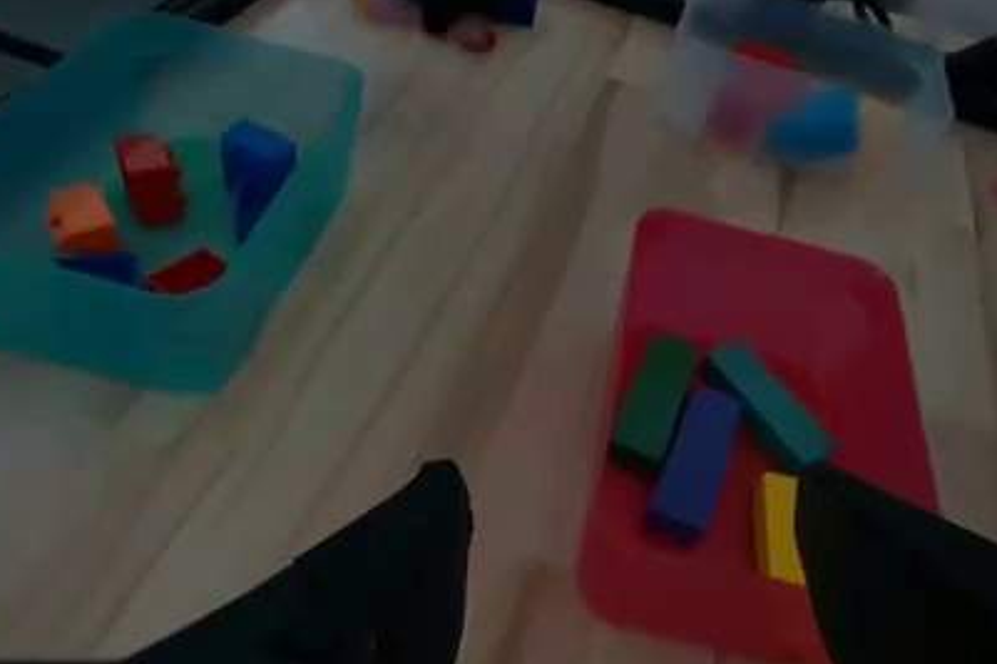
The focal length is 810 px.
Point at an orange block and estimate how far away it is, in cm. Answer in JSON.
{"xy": [83, 227], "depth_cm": 34.3}
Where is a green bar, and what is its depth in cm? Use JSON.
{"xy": [652, 401], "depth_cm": 36.4}
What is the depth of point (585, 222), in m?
0.469
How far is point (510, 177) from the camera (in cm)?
48.2
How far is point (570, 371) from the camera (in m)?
0.389
